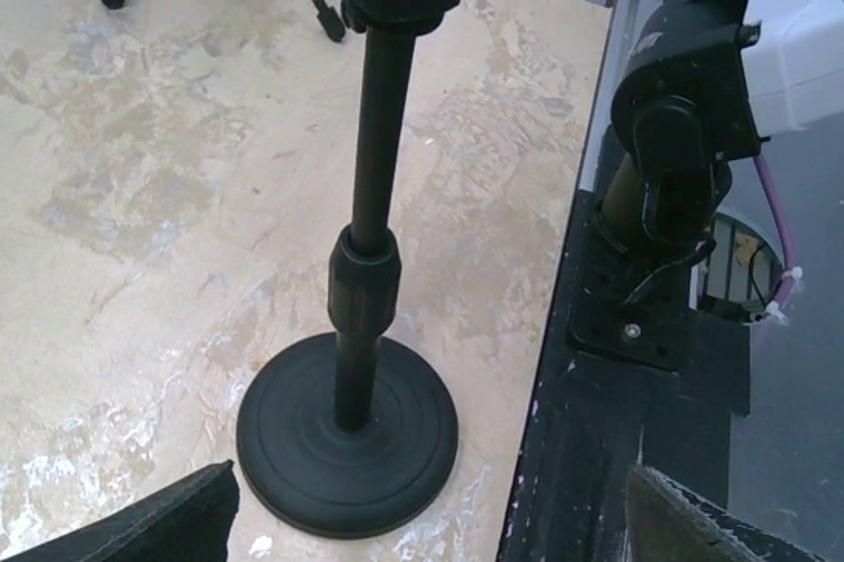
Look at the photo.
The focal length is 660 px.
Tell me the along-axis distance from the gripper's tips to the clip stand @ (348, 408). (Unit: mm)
around 110 mm
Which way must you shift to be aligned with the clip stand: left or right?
left
